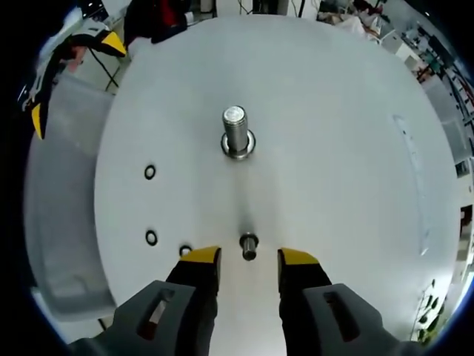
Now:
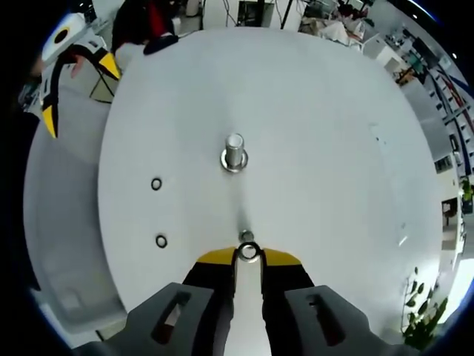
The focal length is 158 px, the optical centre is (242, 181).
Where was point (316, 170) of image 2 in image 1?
[338, 162]
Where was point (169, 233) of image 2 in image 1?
[159, 229]
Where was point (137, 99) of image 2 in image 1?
[141, 87]
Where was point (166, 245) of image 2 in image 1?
[156, 242]
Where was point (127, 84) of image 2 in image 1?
[134, 73]
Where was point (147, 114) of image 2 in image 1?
[148, 100]
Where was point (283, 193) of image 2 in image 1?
[298, 188]
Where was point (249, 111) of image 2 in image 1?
[260, 93]
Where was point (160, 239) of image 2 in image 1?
[150, 236]
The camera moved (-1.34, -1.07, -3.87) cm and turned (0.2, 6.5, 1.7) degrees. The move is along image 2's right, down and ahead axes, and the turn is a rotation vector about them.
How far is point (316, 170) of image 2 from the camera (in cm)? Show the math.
In image 1: (338, 162)
Lens distortion: too large to triangulate
Depth by eye: about 22.2 cm
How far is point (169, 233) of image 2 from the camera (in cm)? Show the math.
In image 1: (159, 229)
Lens distortion: too large to triangulate
Depth by eye: about 18.5 cm
